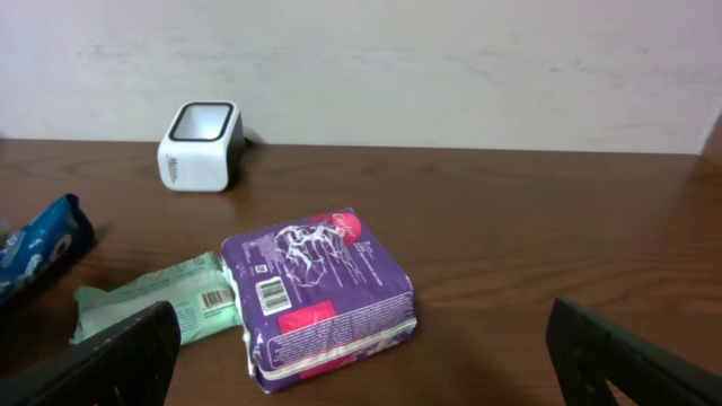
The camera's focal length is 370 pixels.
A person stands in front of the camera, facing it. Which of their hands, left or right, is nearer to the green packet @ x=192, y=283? right
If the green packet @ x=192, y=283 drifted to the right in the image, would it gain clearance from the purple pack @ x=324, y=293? no
